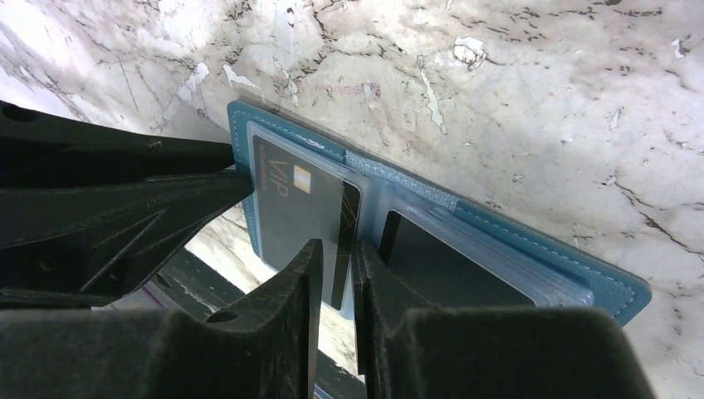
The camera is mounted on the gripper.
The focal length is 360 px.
Q1. Moving the center of a region of interest from the grey credit card marked VIP at (290,217) over to the dark card at (448,266), is the horizontal move to the right or left? Return JSON.
A1. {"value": "right"}

Q2. If the dark card at (448,266) is pushed straight away from the grey credit card marked VIP at (290,217), which way does the dark card at (448,266) slide in the image, right or left? Return JSON.
A2. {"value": "right"}

